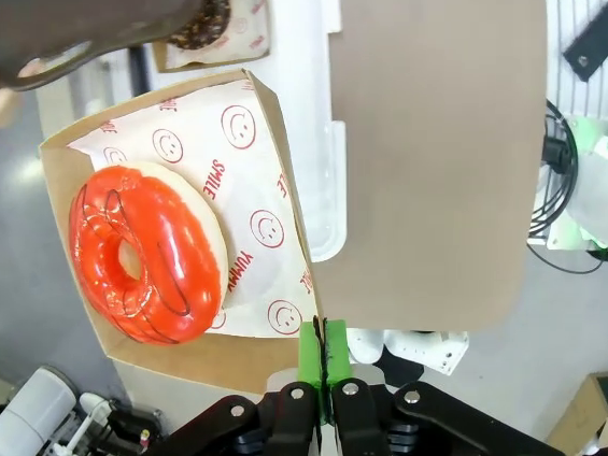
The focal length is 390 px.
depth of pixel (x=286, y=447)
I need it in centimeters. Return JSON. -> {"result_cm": 8.3}
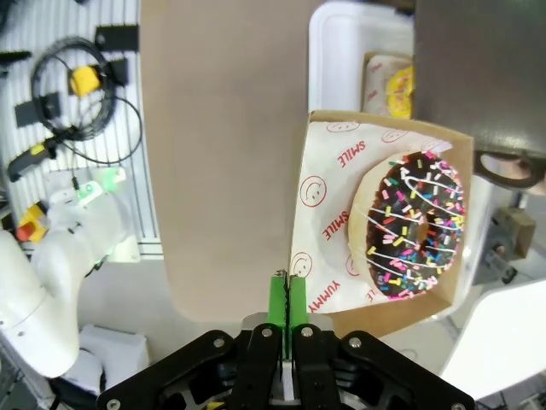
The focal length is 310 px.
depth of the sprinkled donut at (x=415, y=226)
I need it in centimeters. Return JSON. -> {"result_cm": 16.7}
